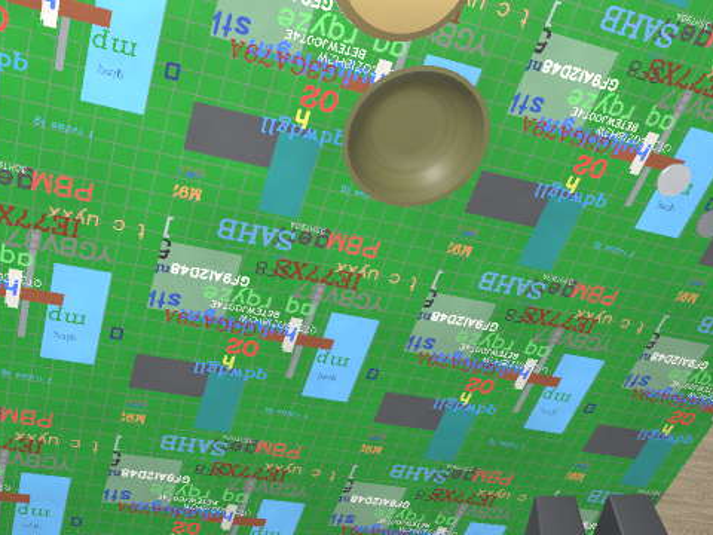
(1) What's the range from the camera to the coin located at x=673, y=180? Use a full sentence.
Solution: In this image, the depth of the coin located at x=673, y=180 is roughly 0.493 metres.
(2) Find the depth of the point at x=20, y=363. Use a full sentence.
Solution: The z-distance from the camera to the point at x=20, y=363 is 0.482 metres.
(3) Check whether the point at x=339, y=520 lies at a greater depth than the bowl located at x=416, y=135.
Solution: Yes.
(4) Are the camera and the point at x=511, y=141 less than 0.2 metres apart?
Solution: No.
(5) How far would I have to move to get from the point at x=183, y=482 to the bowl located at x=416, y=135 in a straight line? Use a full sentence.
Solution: The point at x=183, y=482 and the bowl located at x=416, y=135 sit about 0.300 metres from each other.
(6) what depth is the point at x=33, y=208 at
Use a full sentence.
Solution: Seen from the camera, the point at x=33, y=208 lies at a depth of 0.430 metres.
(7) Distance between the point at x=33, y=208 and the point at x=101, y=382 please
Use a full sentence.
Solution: distance from the point at x=33, y=208 to the point at x=101, y=382 is roughly 0.129 metres
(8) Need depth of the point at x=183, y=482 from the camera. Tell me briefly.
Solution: The camera depth at the point at x=183, y=482 is 0.558 metres.
